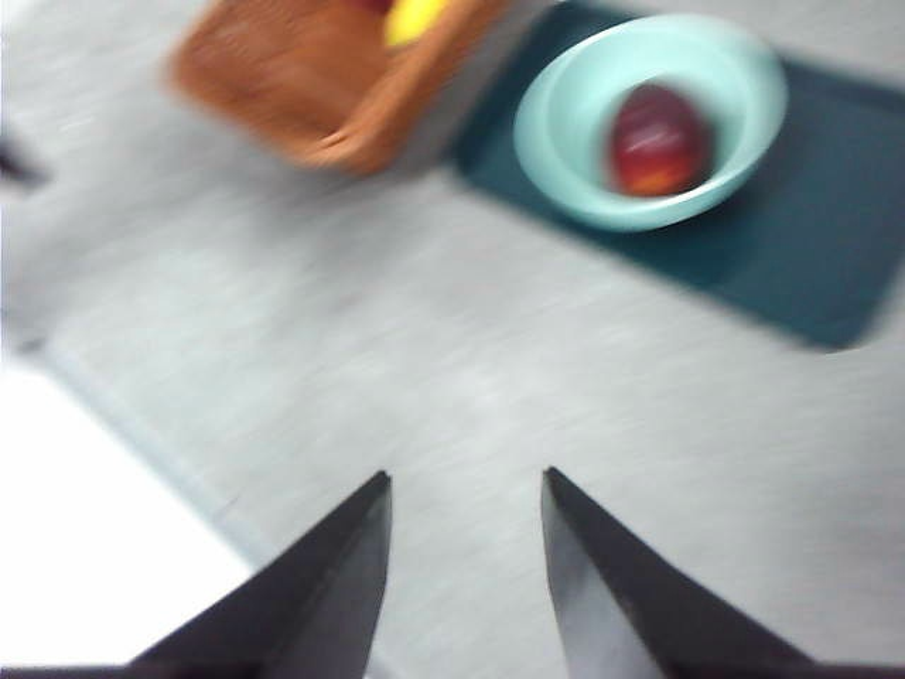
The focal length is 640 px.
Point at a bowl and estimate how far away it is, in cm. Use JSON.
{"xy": [573, 125], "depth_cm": 37.1}
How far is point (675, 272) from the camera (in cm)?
34.9
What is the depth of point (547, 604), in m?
0.309
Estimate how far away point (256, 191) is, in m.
0.470
